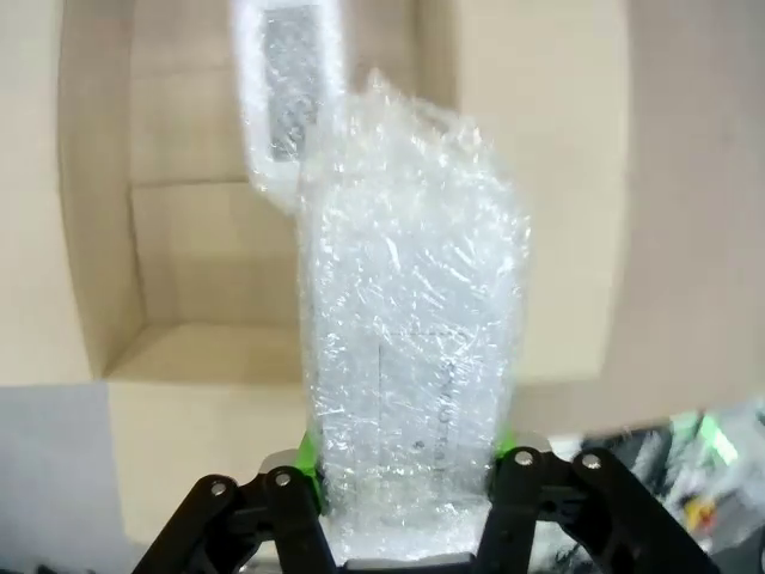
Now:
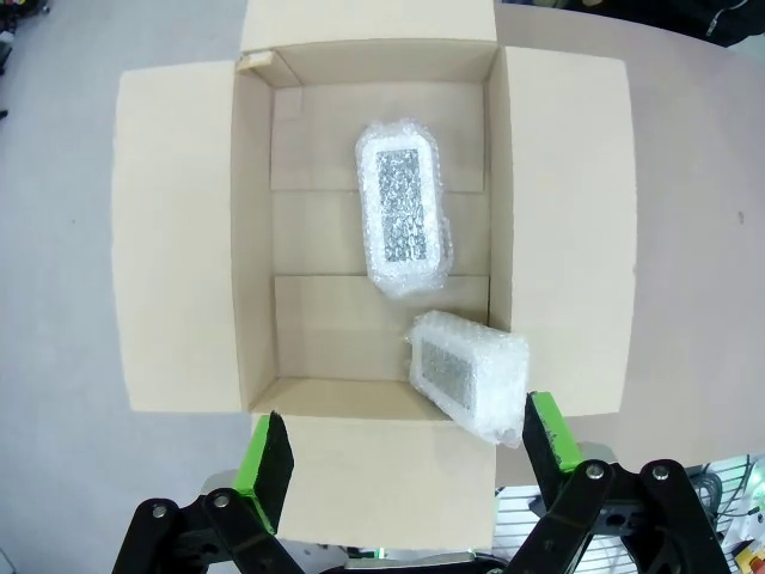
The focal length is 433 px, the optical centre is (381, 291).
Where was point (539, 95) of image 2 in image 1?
out of view
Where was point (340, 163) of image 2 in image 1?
[218, 33]
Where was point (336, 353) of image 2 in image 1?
[215, 287]
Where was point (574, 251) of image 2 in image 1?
[545, 150]
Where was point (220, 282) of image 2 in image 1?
[47, 204]
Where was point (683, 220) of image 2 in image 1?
[664, 132]
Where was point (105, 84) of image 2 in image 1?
out of view
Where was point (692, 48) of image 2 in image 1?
out of view
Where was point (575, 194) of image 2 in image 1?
[550, 70]
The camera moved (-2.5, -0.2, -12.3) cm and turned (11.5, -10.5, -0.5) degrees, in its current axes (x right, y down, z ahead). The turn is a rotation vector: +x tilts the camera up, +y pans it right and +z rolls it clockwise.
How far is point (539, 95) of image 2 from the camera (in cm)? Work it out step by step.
Match in image 1: out of view, so can't triangulate
Depth by eye ~ 33.6 cm
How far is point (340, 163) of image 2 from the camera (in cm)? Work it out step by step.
Match in image 1: (218, 33)
Lens distortion: too large to triangulate
Depth by eye ~ 46.3 cm
